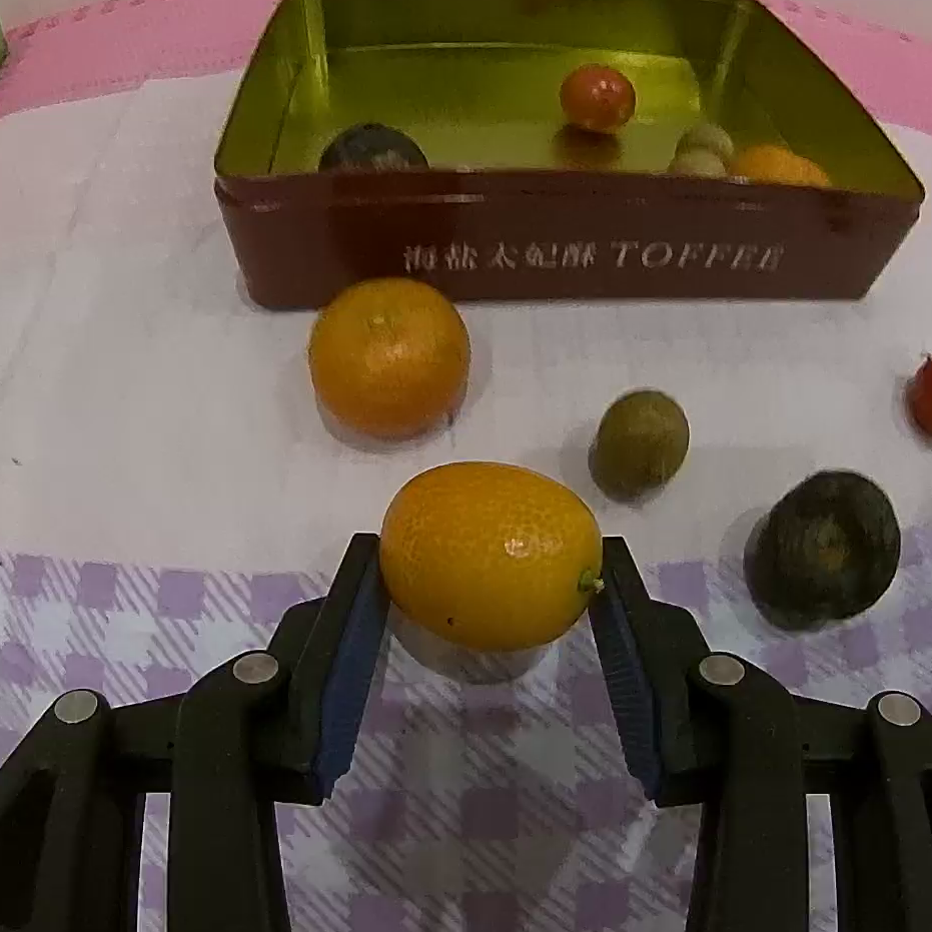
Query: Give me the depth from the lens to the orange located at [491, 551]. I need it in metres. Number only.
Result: 0.097
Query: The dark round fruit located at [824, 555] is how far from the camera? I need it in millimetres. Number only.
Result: 127
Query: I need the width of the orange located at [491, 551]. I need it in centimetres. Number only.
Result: 3.8
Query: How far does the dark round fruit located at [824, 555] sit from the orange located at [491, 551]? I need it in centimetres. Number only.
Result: 8.7
